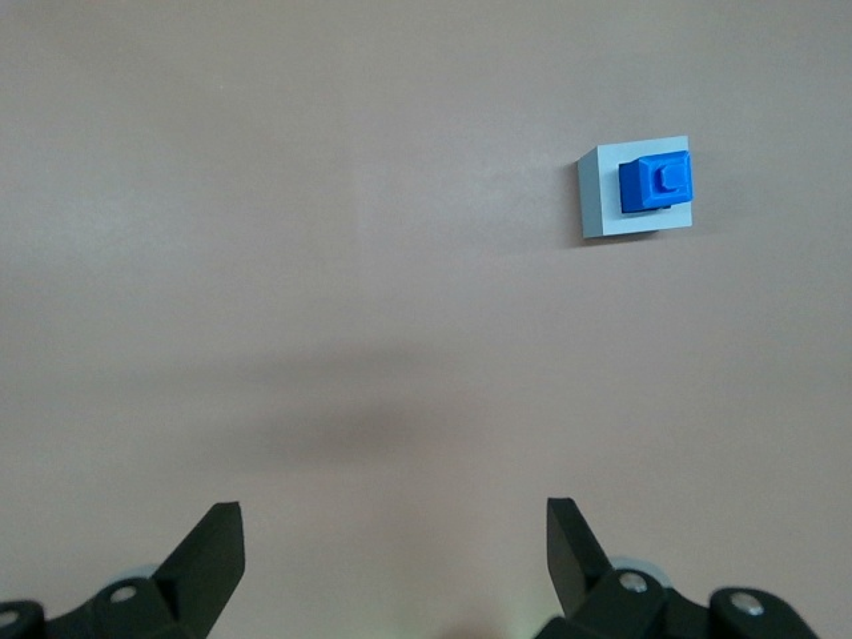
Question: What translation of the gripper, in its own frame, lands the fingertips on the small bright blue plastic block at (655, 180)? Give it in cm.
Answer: right: 20.9 centimeters / up: 13.9 centimeters / forward: 32.7 centimeters

